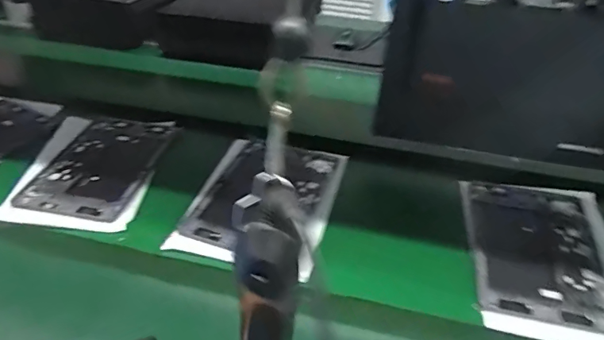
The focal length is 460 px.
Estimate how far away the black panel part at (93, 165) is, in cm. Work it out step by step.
Edge pixels: (10, 203), (176, 127)
Real span ≈ 29.9 cm
Span in the image = √((176 - 10)² + (203 - 127)²) = 183 px
Distance = focal length × real span / span in the image = 460 × 29.9 / 183 = 75.2 cm
